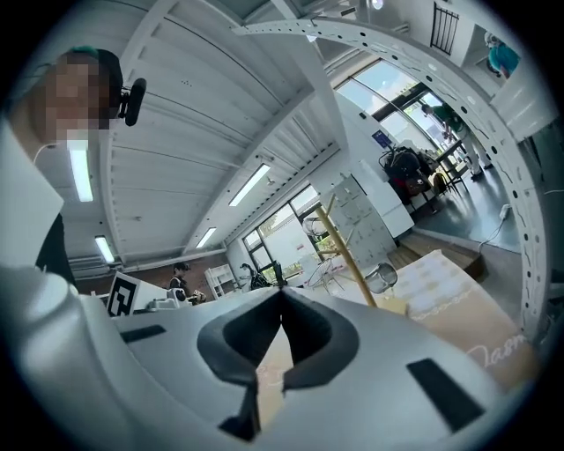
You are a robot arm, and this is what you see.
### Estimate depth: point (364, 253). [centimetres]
245.0

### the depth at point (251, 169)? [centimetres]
260.2

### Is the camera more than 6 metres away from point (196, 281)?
No

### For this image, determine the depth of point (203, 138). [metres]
1.508

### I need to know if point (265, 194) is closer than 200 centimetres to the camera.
No

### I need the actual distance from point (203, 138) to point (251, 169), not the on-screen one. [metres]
1.194

